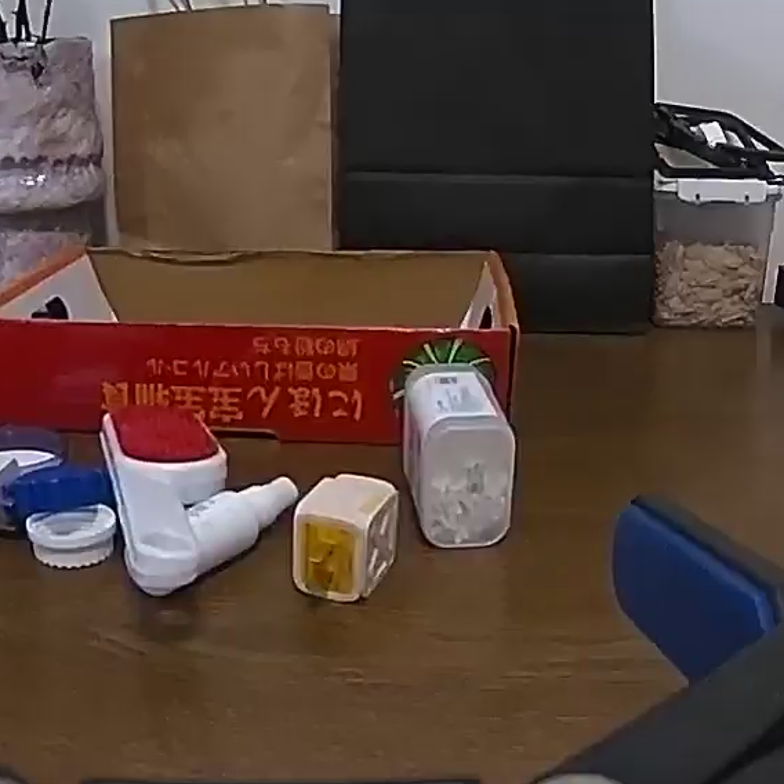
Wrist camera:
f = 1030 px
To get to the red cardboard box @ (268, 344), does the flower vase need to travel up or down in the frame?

down

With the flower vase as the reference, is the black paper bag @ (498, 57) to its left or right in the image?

right

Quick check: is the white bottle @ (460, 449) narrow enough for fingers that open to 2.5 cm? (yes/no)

no

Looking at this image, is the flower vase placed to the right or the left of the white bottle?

left

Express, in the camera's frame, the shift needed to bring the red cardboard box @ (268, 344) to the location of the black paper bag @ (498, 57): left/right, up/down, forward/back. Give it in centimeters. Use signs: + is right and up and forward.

(17.6, 20.5, 20.9)

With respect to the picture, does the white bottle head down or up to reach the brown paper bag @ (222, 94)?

up

